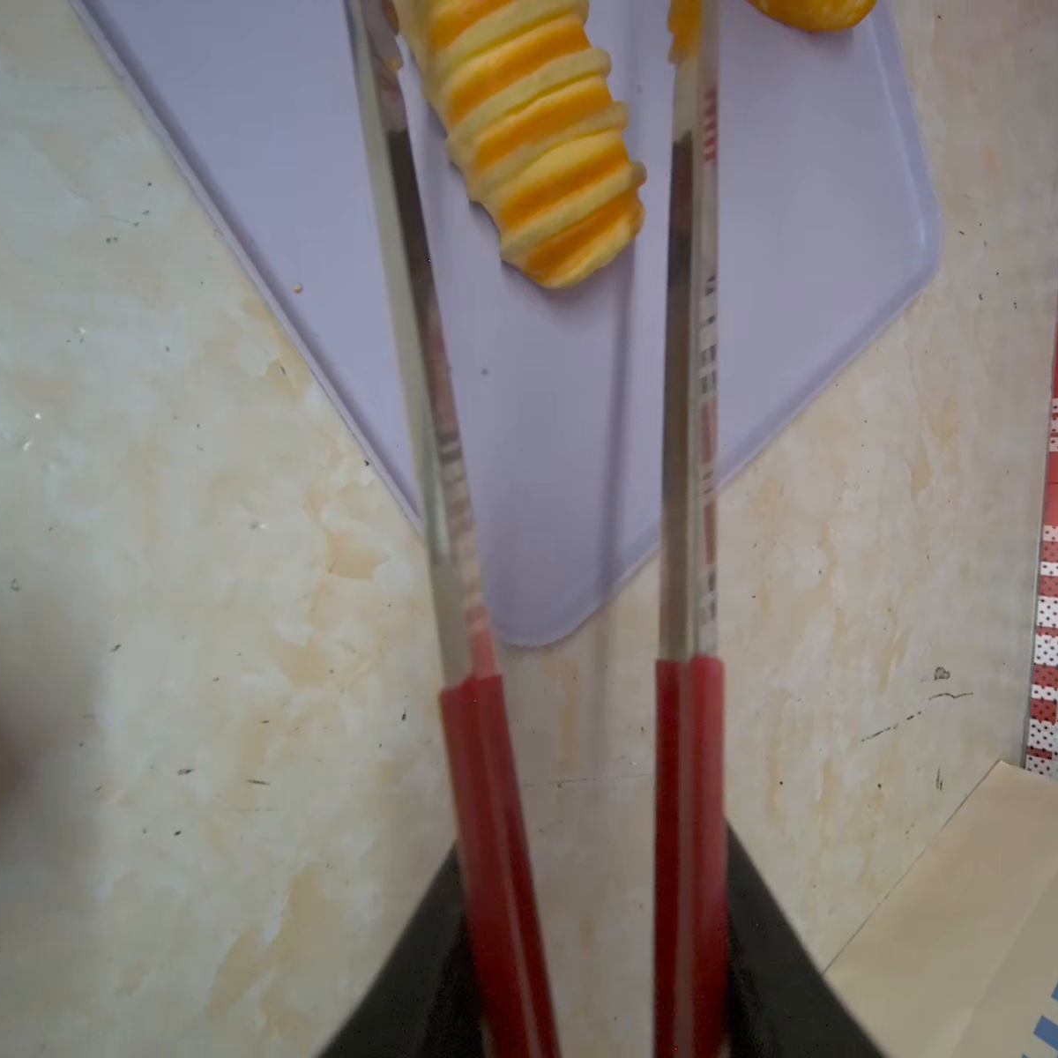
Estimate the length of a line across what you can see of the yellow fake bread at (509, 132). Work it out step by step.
Physical span: about 6.0 cm
Endpoints: (450, 155), (610, 93)
Span in the image = sqrt((610 - 450)^2 + (155 - 93)^2) = 172 px
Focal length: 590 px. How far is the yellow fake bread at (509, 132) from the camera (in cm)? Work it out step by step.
Depth = focal length * physical span / span in the image = 590 * 6.0 / 172 = 20.6 cm
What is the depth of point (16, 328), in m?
0.162
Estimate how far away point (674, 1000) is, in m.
0.071
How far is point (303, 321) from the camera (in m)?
0.197
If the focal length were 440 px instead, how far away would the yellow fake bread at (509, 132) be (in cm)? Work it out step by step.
Depth = focal length * physical span / span in the image = 440 * 6.0 / 172 = 15.3 cm
